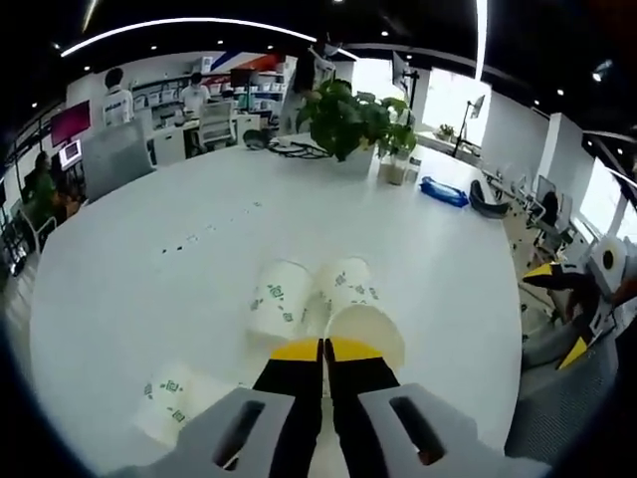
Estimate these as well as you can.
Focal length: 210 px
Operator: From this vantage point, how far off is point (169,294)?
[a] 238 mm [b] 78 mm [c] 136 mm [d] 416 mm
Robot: a
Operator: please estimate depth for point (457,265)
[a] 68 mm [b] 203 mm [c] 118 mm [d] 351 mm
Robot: d
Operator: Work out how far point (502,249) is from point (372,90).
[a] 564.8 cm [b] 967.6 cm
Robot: a
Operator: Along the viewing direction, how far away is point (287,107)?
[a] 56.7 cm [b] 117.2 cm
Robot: b
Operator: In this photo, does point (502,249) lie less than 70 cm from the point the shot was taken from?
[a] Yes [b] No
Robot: a
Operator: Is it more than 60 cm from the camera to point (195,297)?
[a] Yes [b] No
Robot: b
